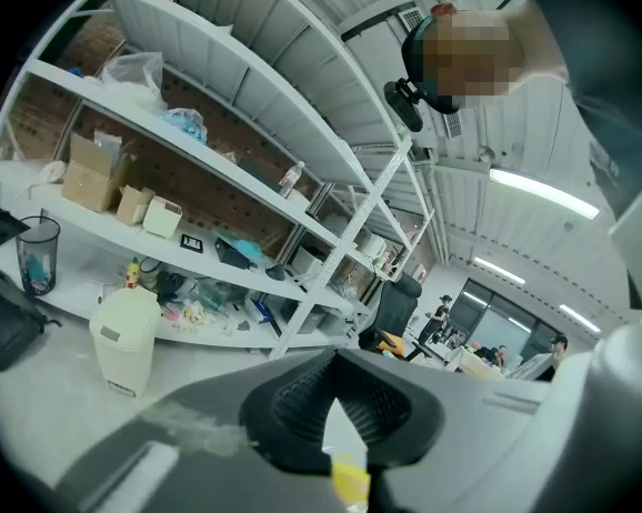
<question>Under 0.4 m from the camera, the point at column 259, row 258? True or false?</question>
<answer>False.</answer>
<question>Depth to the point at column 355, row 317, please. Measure in m. Round it. Leave out the unit.</question>
<answer>1.7</answer>
<question>Please report the distance between the lens and the point at column 464, row 198. Measure in m. Round it. Leave out the unit.</question>
<answer>2.1</answer>
<question>What's the distance from my viewpoint to the point at column 451, row 264 in m? Round it. Leave out the unit.</question>
<answer>4.1</answer>
<question>Give the depth of the point at column 391, row 242 relative to the camera. Measure in m. Round it. Leave out the unit.</question>
<answer>2.3</answer>
<question>Find the distance between the point at column 391, row 242 and the point at column 383, row 120. Measure in m. Round it. Leave out the unit.</question>
<answer>1.7</answer>
